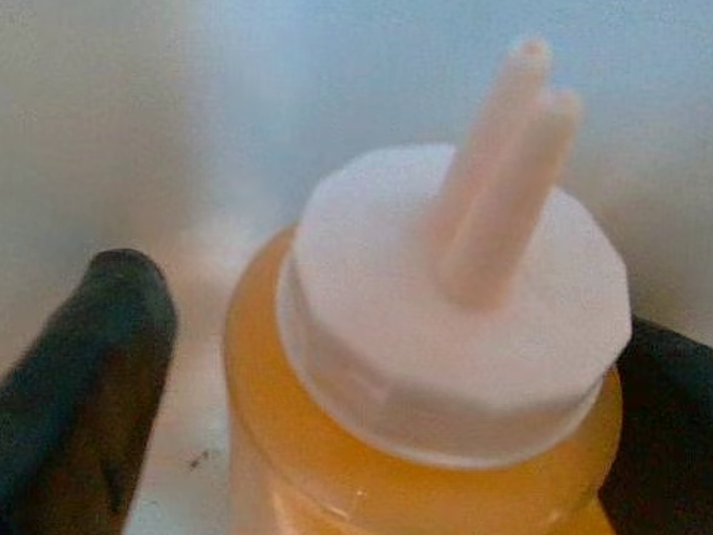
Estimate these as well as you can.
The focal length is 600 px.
What's the camera's distance to point (545,435), in centimeters? ~6.1 cm
Determine whether point (528,366) is positioned at a distance of less than 10 cm from the camera. Yep
distance camera point (585,457)
In centimeters, please. ~6.9 cm
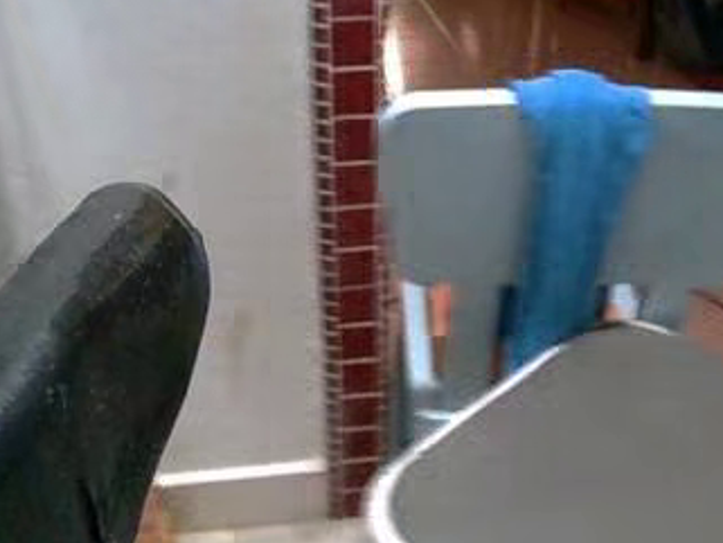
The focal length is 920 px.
What's the camera's distance to point (91,521), in centimeters? ~7.3 cm
Determine whether point (251,339) is positioned at a distance of less than 50 cm from the camera. Nope
distance camera point (158,357)
In centimeters, please. ~8.7 cm
